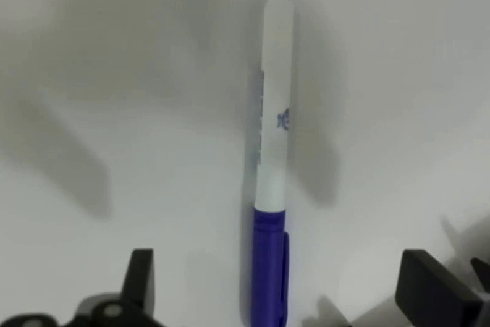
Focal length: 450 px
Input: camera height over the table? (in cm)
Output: 17.2 centimetres.
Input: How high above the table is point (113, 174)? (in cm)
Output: 0.0 centimetres.
